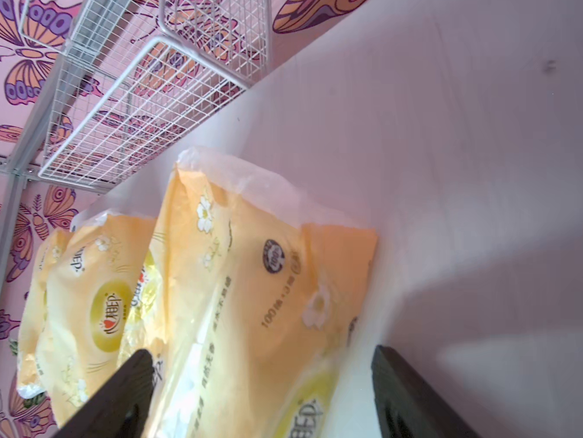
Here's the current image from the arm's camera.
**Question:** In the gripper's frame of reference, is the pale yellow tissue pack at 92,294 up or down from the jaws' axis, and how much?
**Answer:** Move the gripper 42 millimetres down.

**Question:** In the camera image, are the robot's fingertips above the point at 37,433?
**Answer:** Yes.

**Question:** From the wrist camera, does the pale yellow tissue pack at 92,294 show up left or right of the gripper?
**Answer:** Left, I think.

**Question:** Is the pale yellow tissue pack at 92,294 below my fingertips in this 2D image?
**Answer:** No.

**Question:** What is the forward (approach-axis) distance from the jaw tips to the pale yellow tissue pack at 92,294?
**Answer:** 74 millimetres forward.

